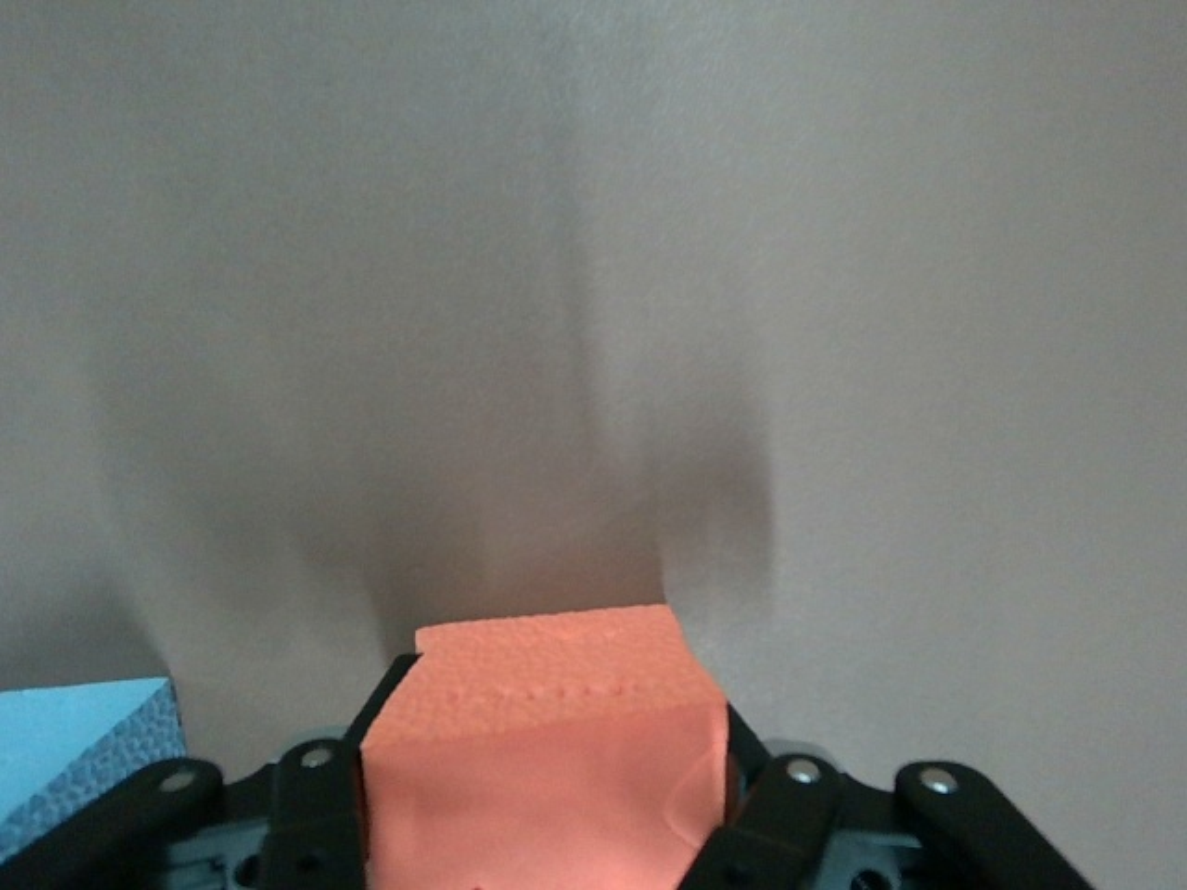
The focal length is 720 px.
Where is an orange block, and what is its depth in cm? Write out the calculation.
Position in the image: (546, 751)
Edges: (362, 748), (726, 748)
Apparent size = 726 − 362 = 364 px
True size ≈ 5.7 cm
Distance = focal length × true size ÷ apparent size = 720 × 5.7 ÷ 364 = 11.3 cm
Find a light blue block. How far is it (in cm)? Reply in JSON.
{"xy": [71, 740], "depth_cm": 14.2}
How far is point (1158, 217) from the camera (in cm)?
16.8
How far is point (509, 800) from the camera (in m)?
0.114
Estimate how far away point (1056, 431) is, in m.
0.174
